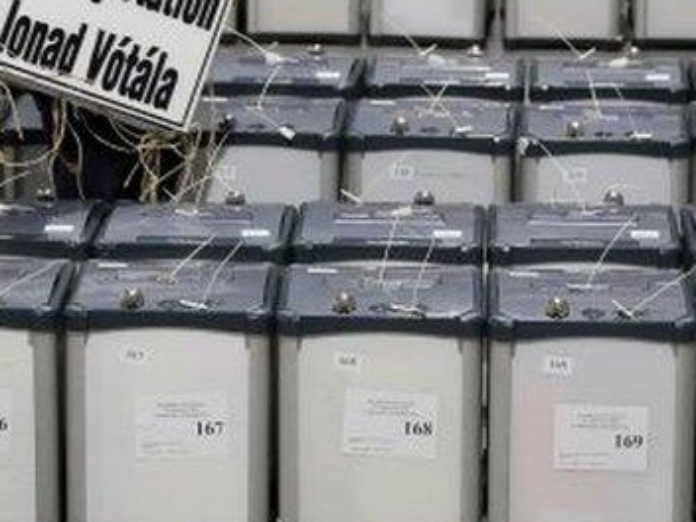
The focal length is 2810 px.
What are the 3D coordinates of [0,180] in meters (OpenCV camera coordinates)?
(-1.22, -0.28, 9.92)

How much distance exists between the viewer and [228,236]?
8.36 metres

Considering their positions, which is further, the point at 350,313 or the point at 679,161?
the point at 679,161

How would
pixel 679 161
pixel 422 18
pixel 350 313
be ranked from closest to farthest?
pixel 350 313, pixel 679 161, pixel 422 18

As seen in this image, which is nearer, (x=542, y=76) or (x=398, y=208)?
(x=398, y=208)

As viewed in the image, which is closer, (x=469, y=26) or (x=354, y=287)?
(x=354, y=287)

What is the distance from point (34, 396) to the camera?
7.71 metres

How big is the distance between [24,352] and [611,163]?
282 cm

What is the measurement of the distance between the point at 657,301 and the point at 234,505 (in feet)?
4.23

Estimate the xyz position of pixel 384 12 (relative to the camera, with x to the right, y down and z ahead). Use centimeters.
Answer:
(20, -133, 1506)

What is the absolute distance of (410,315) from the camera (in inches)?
299

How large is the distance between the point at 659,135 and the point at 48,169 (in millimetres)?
2134

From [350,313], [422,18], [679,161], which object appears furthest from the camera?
[422,18]

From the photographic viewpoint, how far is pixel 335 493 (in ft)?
25.4

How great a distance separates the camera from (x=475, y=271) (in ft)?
26.1

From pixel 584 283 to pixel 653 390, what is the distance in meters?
0.41

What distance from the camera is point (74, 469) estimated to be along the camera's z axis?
25.5 feet

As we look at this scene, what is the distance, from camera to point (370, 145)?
9.79m

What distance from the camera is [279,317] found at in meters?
7.62

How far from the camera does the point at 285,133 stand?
9.79m

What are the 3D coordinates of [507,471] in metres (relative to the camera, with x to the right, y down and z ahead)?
(0.43, 0.57, 7.68)

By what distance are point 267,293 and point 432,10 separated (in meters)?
7.41

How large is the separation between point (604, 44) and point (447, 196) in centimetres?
539
